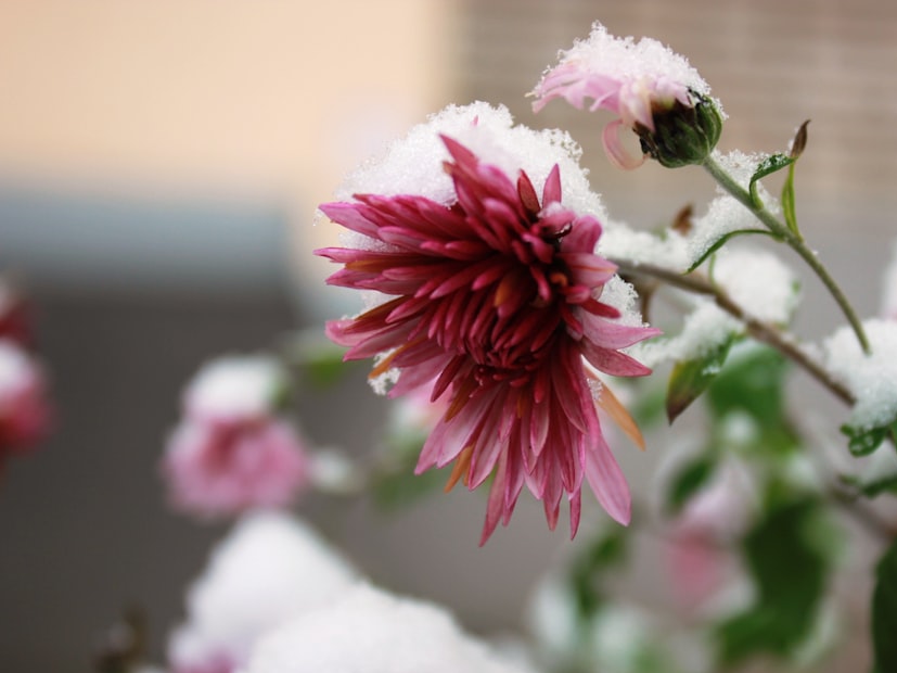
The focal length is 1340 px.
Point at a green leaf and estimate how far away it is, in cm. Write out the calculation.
Pixel: (780, 583)
Edge pixels: (739, 661), (808, 500)
Size in pixels = sqrt((808 - 739)**2 + (661 - 500)**2) = 175 px
Physical size ~ 3.2 cm
Distance = focal length * physical size / size in pixels = 1340 * 3.2 / 175 = 24.5 cm
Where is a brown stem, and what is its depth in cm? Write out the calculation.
Pixel: (745, 319)
Edge pixels: (613, 258), (854, 397)
Size in pixels = sqrt((854 - 613)**2 + (397 - 258)**2) = 278 px
Physical size ~ 3.5 cm
Distance = focal length * physical size / size in pixels = 1340 * 3.5 / 278 = 16.9 cm
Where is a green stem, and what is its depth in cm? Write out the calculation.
Pixel: (789, 241)
Edge pixels: (708, 156), (869, 352)
Size in pixels = sqrt((869 - 708)**2 + (352 - 156)**2) = 254 px
Physical size ~ 2.8 cm
Distance = focal length * physical size / size in pixels = 1340 * 2.8 / 254 = 14.8 cm
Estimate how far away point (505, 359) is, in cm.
14.3
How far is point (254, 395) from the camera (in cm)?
29.4
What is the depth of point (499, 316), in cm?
14.1
